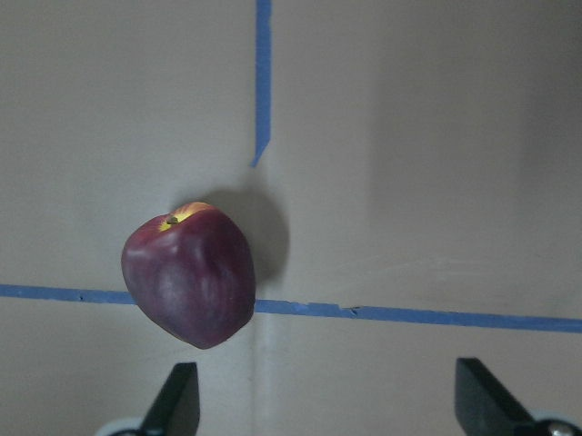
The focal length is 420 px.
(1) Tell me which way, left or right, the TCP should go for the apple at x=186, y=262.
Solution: left
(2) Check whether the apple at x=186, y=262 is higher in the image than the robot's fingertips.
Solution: yes
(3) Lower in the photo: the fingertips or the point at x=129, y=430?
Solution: the point at x=129, y=430
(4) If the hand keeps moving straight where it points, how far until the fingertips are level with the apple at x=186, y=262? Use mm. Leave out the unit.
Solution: 69
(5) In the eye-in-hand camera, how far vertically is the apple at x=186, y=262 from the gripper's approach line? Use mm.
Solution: 26 up
